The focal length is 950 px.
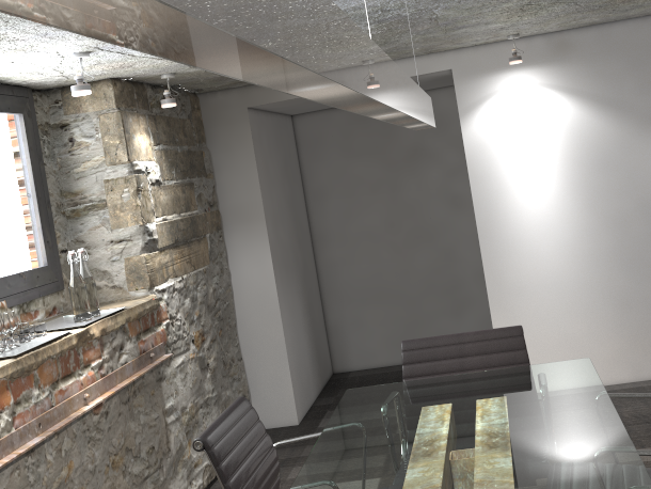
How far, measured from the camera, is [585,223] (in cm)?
562

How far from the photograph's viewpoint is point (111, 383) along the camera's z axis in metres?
4.00

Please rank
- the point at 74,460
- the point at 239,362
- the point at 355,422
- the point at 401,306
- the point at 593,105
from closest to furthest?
1. the point at 355,422
2. the point at 74,460
3. the point at 593,105
4. the point at 239,362
5. the point at 401,306

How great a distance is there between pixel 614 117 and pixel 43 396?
3.65 meters

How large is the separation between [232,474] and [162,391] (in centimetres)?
189

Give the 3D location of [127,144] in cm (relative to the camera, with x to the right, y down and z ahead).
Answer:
(-96, -48, 461)

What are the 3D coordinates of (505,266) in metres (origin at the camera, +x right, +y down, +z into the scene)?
(1.09, 0.13, 5.72)

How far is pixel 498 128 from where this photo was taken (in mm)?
5646

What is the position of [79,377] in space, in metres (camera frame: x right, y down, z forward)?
(-0.95, 0.51, 3.77)

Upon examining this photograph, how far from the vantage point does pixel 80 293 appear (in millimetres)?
4020

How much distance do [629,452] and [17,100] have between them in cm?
316

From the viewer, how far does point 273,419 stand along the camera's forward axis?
19.9ft

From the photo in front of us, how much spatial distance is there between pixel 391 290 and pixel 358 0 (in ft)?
13.0

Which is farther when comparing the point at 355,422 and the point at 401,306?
the point at 401,306

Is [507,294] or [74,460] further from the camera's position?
[507,294]

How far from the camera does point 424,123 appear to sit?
2.88m

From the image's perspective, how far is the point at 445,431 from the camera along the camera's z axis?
284 cm

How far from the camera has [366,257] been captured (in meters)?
7.24

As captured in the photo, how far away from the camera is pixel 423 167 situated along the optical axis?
23.3 feet

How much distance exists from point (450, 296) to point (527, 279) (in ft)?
4.89

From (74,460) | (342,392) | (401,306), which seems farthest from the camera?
(401,306)

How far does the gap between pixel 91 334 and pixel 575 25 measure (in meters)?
3.25

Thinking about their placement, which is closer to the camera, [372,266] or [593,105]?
[593,105]
